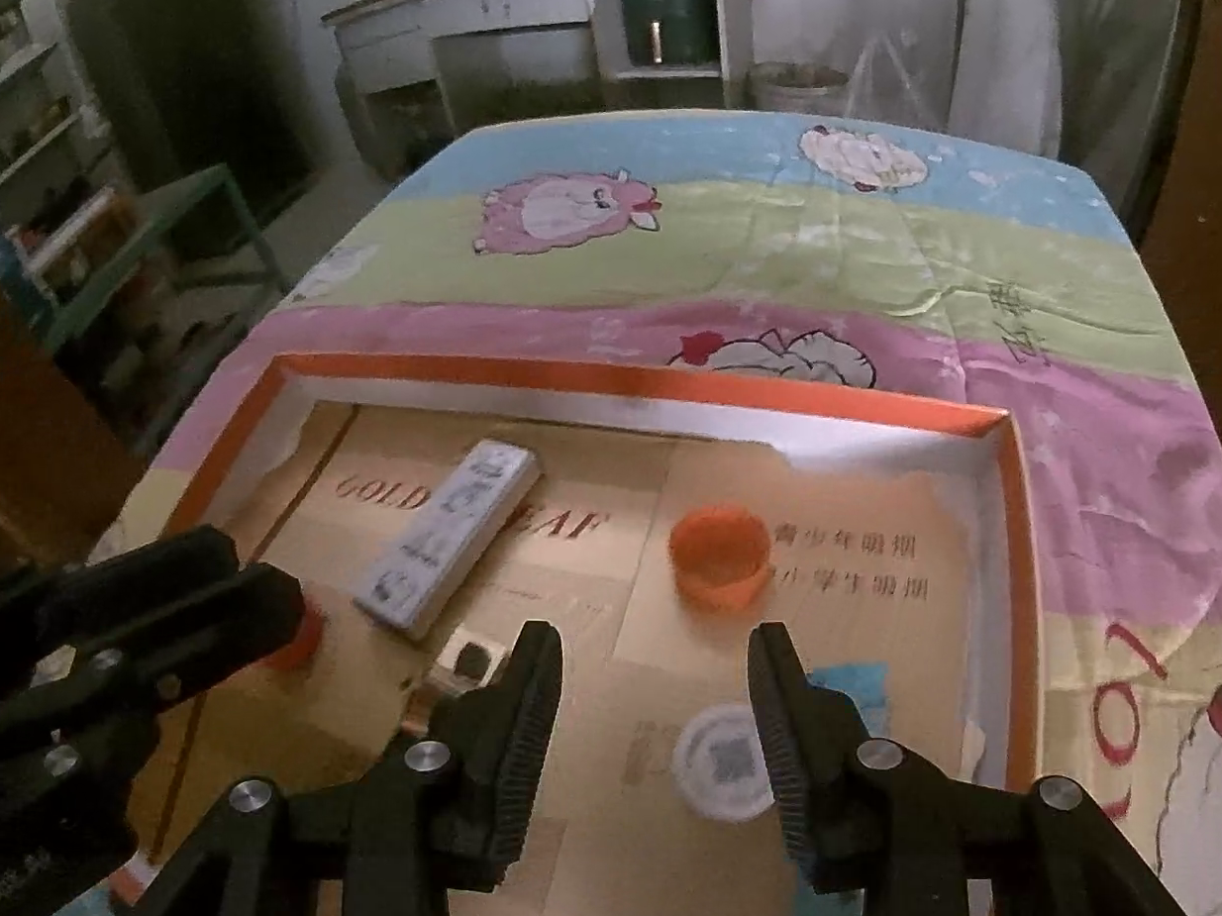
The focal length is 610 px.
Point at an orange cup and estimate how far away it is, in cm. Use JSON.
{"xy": [718, 555], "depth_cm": 17.7}
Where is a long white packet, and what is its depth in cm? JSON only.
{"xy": [452, 535], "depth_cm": 18.6}
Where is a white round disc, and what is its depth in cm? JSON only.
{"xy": [718, 756], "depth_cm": 13.7}
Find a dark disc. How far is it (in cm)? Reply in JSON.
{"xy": [472, 656], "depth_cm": 15.4}
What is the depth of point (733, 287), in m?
0.271
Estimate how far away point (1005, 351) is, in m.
0.234
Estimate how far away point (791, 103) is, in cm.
136.6
